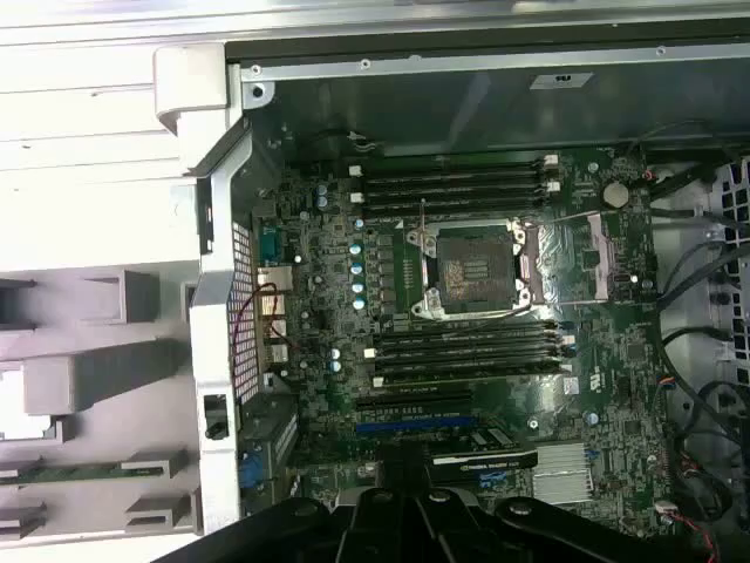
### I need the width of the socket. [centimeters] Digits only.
5.7

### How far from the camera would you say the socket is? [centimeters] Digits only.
35.7

